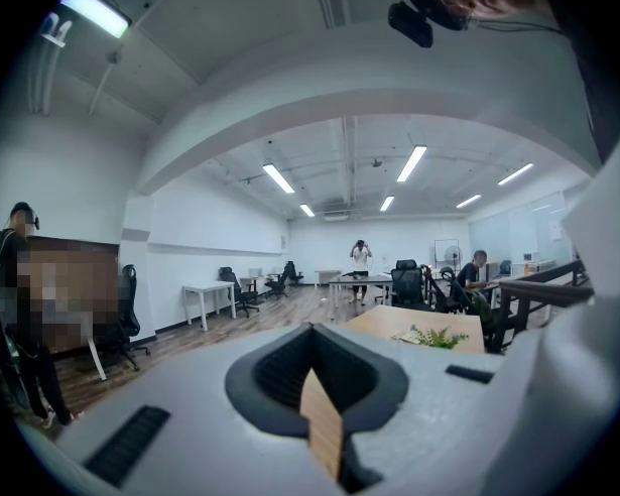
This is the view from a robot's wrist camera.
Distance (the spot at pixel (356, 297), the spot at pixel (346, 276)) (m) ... 0.7
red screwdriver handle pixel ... not in frame
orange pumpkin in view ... no
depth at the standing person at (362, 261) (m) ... 3.4
